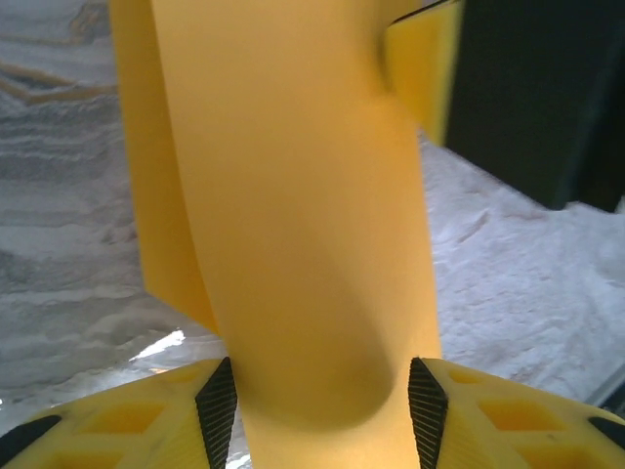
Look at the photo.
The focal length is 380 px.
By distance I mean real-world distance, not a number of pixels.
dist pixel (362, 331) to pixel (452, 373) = 5 centimetres.
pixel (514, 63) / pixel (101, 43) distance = 9 centimetres.
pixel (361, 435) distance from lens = 13 centimetres.
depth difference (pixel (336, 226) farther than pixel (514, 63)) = 4 centimetres.
